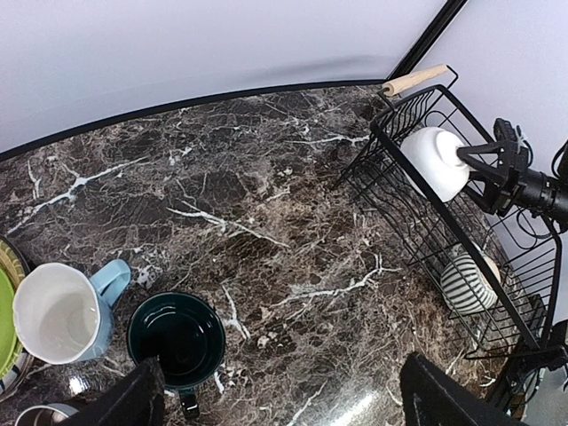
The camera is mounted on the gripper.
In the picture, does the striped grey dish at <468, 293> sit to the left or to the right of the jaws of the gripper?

Right.

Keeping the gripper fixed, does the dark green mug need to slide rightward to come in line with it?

Yes.

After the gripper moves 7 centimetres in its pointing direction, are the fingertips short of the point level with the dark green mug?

Yes.

